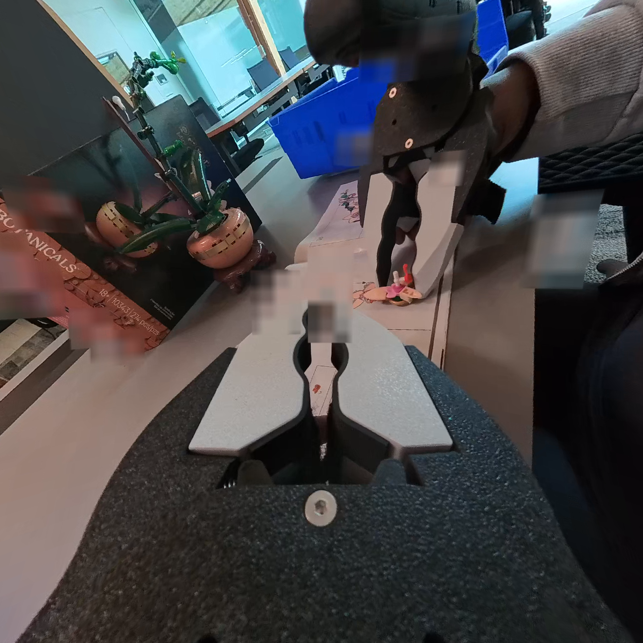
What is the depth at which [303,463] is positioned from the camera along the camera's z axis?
160 millimetres

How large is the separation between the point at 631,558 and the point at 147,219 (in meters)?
0.491

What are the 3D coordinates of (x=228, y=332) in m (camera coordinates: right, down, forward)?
(-0.099, 0.011, 0.289)

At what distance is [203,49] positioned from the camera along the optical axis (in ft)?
13.412

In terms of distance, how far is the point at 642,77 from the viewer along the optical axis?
173mm

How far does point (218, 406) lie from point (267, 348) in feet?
0.087

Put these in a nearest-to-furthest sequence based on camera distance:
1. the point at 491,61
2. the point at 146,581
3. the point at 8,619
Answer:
the point at 146,581
the point at 8,619
the point at 491,61

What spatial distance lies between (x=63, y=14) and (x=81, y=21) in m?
0.184

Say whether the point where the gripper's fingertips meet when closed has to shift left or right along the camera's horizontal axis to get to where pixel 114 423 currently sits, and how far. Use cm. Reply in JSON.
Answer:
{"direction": "left", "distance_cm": 20.7}

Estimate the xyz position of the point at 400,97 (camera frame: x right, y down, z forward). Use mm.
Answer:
(55, -156, 188)

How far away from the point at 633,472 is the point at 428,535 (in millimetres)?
208

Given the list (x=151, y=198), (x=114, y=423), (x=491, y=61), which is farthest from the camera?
(x=491, y=61)

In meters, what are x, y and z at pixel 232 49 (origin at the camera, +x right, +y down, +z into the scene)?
(-1.383, -4.249, 4.213)

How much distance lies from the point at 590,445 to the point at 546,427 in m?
0.041

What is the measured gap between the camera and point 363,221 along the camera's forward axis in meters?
0.223

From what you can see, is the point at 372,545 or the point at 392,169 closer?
the point at 372,545

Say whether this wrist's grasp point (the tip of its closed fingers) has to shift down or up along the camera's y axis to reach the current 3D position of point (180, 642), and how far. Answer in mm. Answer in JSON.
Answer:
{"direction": "down", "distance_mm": 52}

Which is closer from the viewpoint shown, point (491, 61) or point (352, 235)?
point (352, 235)

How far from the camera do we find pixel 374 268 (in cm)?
21.7

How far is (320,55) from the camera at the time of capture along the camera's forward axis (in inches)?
5.56

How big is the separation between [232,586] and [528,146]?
0.968ft

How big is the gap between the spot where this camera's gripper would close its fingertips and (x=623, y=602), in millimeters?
244

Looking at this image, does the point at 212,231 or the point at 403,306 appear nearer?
the point at 403,306

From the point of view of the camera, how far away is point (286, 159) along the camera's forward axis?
0.726 m

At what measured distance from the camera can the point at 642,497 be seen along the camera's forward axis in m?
0.153

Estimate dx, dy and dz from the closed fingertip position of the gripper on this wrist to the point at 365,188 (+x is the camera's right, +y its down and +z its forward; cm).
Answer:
(3.6, -9.9, 7.4)

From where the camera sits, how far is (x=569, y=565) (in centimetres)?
4.5
